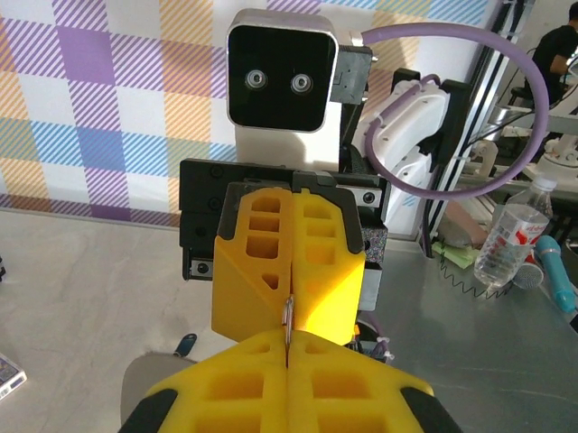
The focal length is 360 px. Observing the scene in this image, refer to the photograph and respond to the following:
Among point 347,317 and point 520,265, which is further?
point 520,265

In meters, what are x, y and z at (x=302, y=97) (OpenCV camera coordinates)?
(0.008, -0.049, 0.144)

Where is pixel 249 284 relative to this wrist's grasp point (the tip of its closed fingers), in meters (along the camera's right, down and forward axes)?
(-0.011, -0.016, 0.009)

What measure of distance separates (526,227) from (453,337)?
22.9 cm

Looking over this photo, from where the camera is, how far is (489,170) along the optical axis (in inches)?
44.65

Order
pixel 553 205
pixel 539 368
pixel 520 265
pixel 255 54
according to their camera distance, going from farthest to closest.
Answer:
pixel 553 205 > pixel 520 265 > pixel 539 368 > pixel 255 54

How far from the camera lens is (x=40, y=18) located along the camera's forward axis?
0.59 meters

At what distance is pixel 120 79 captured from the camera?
2.102ft

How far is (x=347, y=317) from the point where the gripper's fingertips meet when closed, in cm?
2.7

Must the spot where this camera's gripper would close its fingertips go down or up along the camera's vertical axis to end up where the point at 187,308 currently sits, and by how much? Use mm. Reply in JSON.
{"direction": "down", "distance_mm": 106}

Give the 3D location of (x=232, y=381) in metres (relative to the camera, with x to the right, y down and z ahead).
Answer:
(-0.011, 0.033, 0.072)

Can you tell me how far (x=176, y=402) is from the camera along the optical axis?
0.199ft

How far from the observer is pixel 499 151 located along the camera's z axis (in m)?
1.12

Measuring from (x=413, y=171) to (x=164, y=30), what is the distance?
0.47 m

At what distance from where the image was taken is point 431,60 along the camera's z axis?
611 millimetres

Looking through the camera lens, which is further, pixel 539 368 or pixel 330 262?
pixel 539 368

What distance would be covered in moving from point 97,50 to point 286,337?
0.70 metres

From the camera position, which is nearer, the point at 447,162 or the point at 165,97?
the point at 447,162

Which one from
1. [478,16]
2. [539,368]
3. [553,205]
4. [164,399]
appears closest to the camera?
[164,399]

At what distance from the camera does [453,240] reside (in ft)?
2.45

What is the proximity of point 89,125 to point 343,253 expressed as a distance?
2.375ft

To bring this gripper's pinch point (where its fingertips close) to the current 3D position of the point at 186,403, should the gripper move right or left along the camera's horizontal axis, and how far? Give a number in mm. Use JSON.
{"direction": "left", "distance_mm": 18}

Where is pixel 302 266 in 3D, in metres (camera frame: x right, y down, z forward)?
(0.006, 0.015, 0.108)

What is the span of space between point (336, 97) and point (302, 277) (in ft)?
0.28

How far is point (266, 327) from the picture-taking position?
0.10 metres

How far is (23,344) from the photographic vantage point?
46.4 centimetres

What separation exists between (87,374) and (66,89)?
1.672 ft
